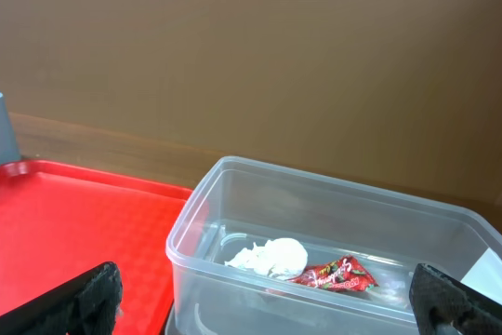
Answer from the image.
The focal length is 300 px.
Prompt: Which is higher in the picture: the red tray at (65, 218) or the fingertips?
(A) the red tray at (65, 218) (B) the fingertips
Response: A

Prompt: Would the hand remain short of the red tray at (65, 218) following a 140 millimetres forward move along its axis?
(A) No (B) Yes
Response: B

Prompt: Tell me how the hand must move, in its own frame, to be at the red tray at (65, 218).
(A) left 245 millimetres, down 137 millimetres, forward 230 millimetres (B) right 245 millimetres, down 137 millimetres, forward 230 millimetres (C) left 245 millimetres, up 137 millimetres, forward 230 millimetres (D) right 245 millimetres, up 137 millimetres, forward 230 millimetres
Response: A

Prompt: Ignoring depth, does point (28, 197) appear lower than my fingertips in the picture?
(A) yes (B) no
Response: B

